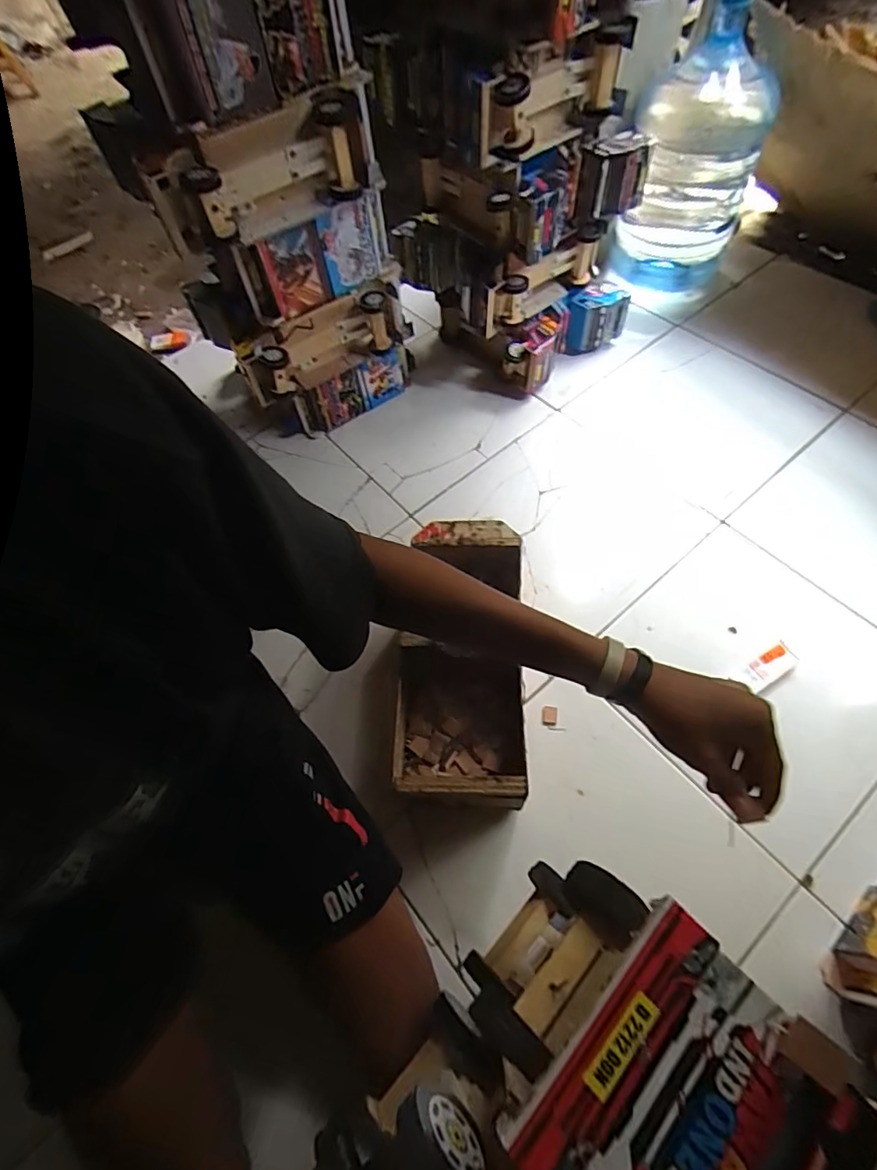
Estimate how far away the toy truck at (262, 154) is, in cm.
74.9
